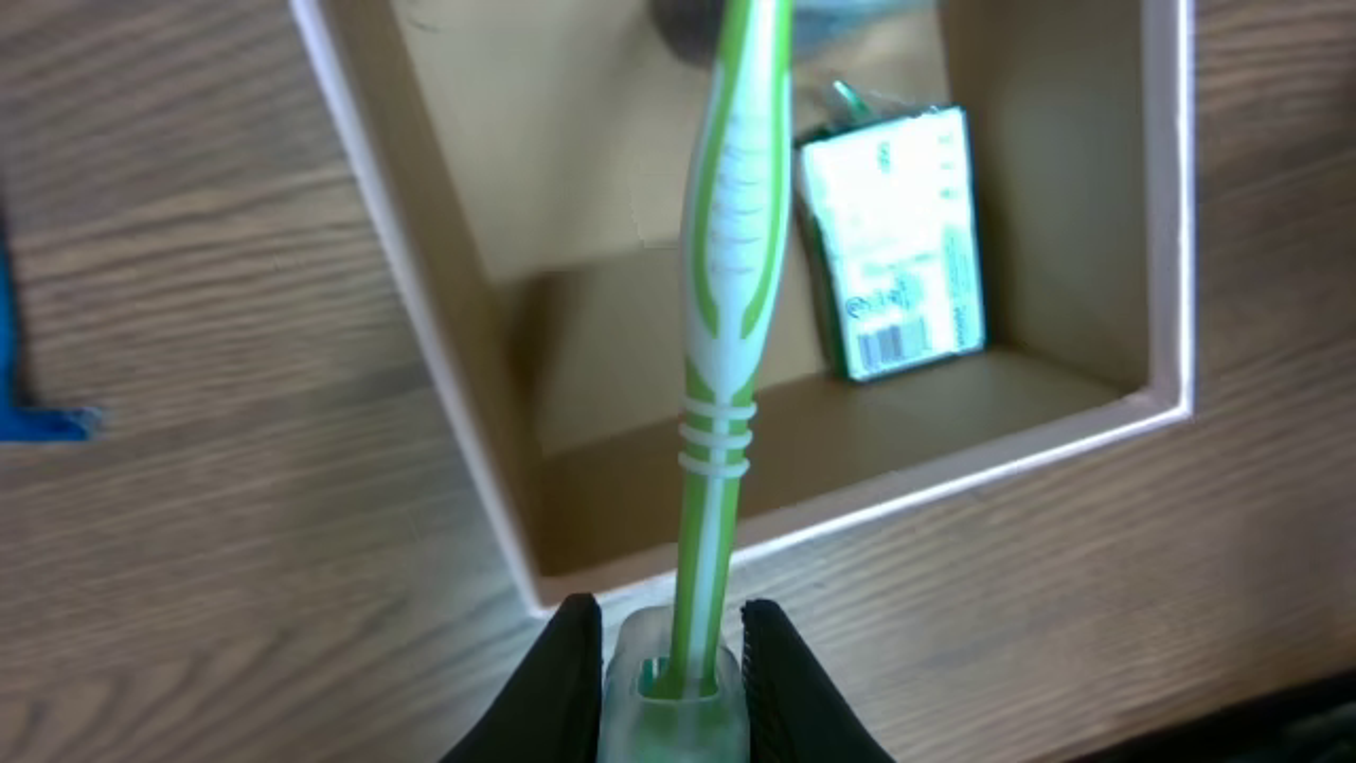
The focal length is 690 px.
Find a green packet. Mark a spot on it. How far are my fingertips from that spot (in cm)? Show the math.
Where the fingertips would meet: at (673, 627), depth ≈ 9.5 cm
Green packet: at (882, 170), depth ≈ 23.2 cm
Ahead = object depth - fingertip depth = 23.2 - 9.5 = 13.7 cm
Right of the fingertips ≈ 6.9 cm
Down from the fingertips ≈ -10.6 cm
Distance = √(ahead² + right² + down²) = √(13.7² + 6.9² + (-10.6)²) = 18.6 cm
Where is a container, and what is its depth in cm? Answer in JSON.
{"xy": [515, 107], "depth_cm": 22.9}
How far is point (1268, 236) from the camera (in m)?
0.291
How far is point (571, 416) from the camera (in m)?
0.265
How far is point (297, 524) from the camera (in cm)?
26.0
